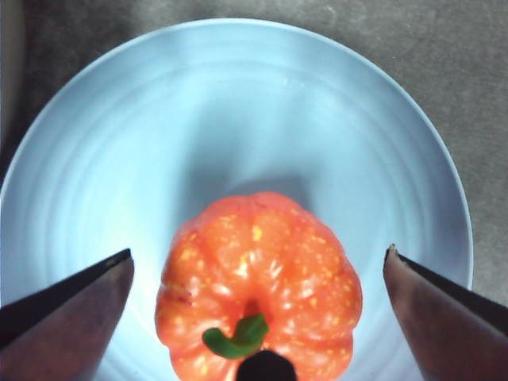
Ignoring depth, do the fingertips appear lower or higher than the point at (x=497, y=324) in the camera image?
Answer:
higher
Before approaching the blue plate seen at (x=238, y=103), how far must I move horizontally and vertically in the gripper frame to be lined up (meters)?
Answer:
0.010 meters to the left, then 0.049 meters up
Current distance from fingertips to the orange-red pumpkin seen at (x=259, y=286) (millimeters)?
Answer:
15 millimeters
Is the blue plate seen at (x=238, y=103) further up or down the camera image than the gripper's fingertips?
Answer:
up
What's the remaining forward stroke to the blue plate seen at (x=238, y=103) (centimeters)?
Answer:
6.0 centimeters
